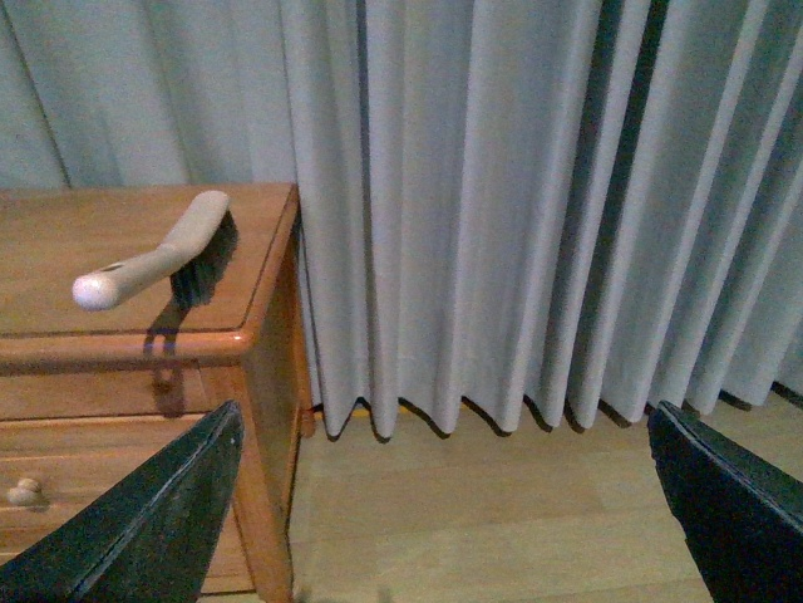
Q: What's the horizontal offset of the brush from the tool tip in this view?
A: Left 18.6 cm
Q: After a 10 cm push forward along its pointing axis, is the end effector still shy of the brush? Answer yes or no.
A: Yes
